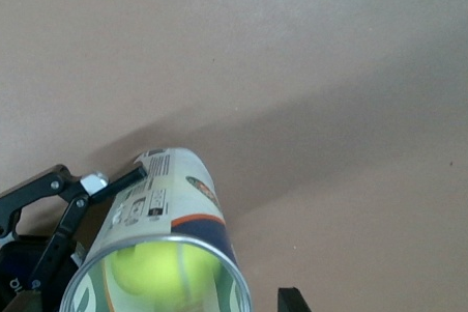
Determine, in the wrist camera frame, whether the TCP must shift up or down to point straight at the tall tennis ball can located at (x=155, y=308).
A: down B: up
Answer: A
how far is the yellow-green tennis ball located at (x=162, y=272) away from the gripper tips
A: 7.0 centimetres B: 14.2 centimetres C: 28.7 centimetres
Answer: A
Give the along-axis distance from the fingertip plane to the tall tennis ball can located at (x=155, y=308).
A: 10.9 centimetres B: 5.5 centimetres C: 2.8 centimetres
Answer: B
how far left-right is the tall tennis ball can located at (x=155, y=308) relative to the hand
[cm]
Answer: Left 0.6 centimetres
